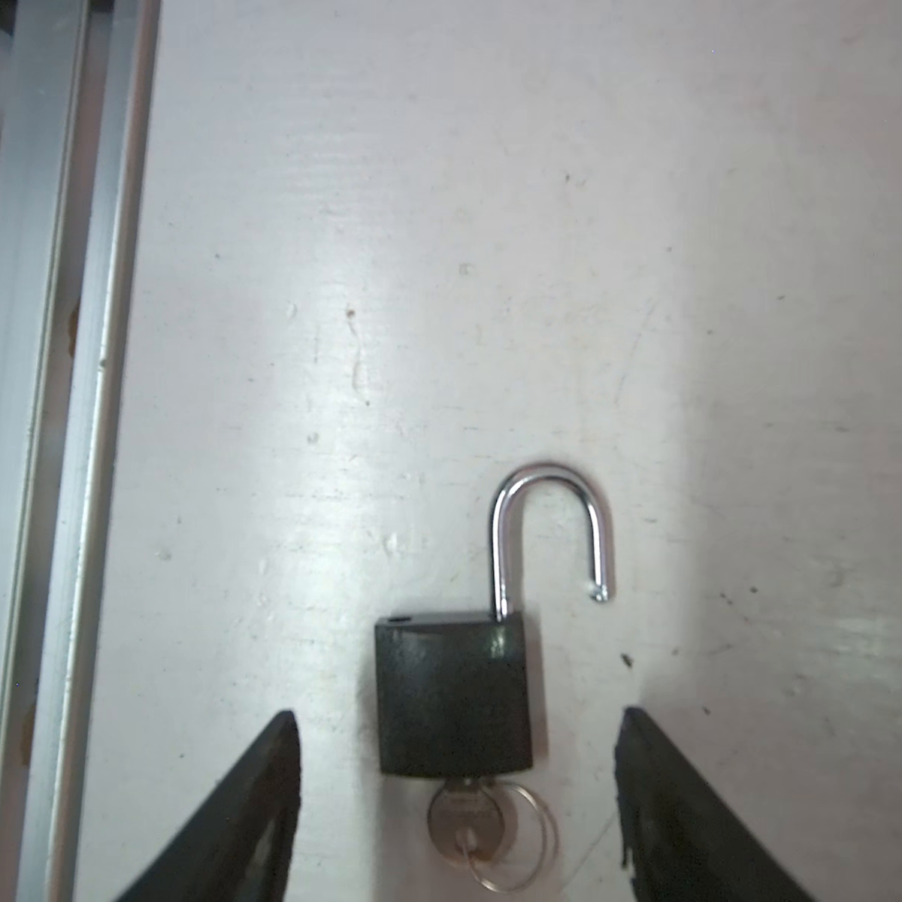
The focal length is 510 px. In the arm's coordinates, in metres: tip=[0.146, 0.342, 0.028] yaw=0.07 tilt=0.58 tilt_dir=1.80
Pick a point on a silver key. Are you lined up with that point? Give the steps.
Silver key: pixel (464, 831)
Spot straight below the gripper: (448, 719)
Offset right in the image ≈ 0.003 m
Offset up in the image ≈ -0.026 m
Image right, in the arm's axes = (cos(yaw), sin(yaw)) = (cos(0.07), sin(0.07)) = (0.998, 0.070)
Image up, in the arm's axes = (-sin(yaw), cos(yaw)) = (-0.070, 0.998)
Move = offset right × image right + offset up × image up = 0.003 × (0.998, 0.070) + (-0.026) × (-0.070, 0.998) = (0.005, -0.026) m
Goal = tip + move = (0.146, 0.342) + (0.005, -0.026) = (0.151, 0.316) m
Distance to move = √(0.005² + (-0.026)²) = 0.026 m
Lined up (within 0.02 m)? 0.026 ≥ 0.02, so no
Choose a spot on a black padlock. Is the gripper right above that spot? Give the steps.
Black padlock: pixel (453, 703)
Spot straight below the gripper: (448, 719)
Offset right in the image ≈ 0.001 m
Offset up in the image ≈ 0.003 m
Image right, in the arm's axes = (cos(yaw), sin(yaw)) = (cos(0.07), sin(0.07)) = (0.998, 0.070)
Image up, in the arm's axes = (-sin(yaw), cos(yaw)) = (-0.070, 0.998)
Move = offset right × image right + offset up × image up = 0.001 × (0.998, 0.070) + 0.003 × (-0.070, 0.998) = (0.001, 0.003) m
Goal = tip + move = (0.146, 0.342) + (0.001, 0.003) = (0.147, 0.345) m
Distance to move = √(0.001² + 0.003²) = 0.003 m
Lined up (within 0.02 m)? 0.003 < 0.02, so yes
